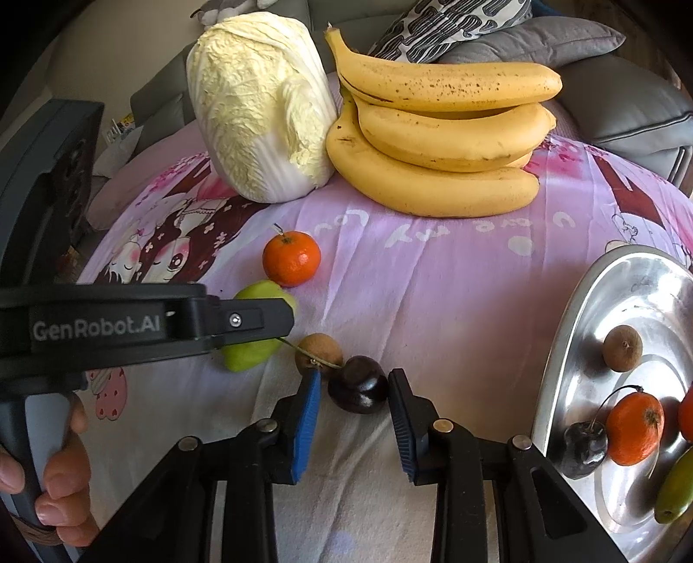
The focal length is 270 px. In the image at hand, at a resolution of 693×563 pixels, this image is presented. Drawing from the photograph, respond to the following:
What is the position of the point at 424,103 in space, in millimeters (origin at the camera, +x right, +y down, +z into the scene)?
(48, -134, 134)

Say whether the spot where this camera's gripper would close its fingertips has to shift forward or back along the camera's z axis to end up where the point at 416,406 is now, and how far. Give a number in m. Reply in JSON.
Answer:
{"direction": "back", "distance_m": 0.037}

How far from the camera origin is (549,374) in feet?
0.263

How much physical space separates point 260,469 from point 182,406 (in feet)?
0.414

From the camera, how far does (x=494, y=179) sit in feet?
0.506

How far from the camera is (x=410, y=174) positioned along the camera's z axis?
16.4 centimetres

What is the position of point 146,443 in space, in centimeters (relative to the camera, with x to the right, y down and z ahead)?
(-15.3, 10.3, 13.4)

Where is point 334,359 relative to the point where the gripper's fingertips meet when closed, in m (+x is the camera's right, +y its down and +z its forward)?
(-0.009, -0.010, -0.001)

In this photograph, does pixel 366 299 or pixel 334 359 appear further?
pixel 366 299

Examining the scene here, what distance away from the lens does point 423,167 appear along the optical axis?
0.163 metres

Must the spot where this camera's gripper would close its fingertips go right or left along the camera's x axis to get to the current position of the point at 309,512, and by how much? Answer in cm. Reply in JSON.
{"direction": "left", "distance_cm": 2.2}

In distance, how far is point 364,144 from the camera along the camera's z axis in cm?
16.8

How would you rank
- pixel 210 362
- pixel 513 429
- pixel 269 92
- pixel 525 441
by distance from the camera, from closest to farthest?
pixel 525 441 → pixel 513 429 → pixel 269 92 → pixel 210 362

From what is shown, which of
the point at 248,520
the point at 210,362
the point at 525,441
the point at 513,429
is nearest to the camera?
the point at 248,520

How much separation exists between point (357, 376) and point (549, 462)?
3.36 inches

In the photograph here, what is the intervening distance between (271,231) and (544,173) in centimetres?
25.7

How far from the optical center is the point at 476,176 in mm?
156

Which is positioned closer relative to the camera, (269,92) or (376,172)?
(269,92)

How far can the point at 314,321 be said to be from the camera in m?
0.155

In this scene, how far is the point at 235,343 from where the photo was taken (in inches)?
3.82

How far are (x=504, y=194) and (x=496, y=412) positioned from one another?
0.146m

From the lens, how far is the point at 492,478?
6.3cm

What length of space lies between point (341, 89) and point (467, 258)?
0.548 feet

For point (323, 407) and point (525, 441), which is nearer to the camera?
point (525, 441)

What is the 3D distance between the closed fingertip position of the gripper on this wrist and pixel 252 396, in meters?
0.061

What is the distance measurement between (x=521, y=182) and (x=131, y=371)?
14.07 inches

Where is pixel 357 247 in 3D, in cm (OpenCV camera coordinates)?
(0.4, -3.9, 17.6)
